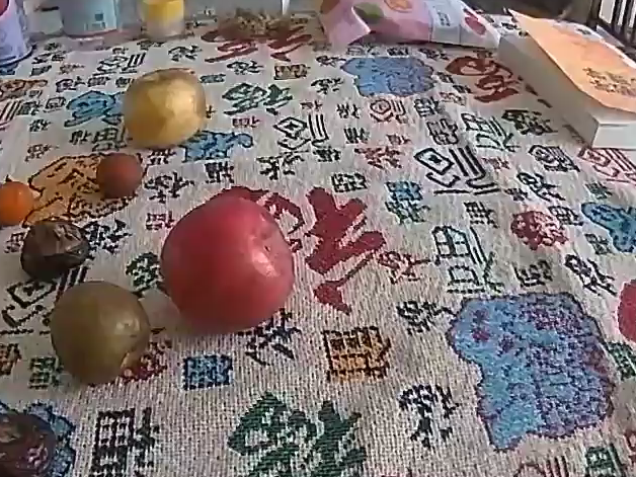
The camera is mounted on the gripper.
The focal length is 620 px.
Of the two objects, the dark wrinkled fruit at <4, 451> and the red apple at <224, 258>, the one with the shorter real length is the dark wrinkled fruit.
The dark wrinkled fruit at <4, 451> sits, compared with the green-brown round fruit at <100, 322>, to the left in the photo.
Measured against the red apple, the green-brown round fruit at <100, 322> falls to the left in the image.
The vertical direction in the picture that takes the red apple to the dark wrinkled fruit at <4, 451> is down.
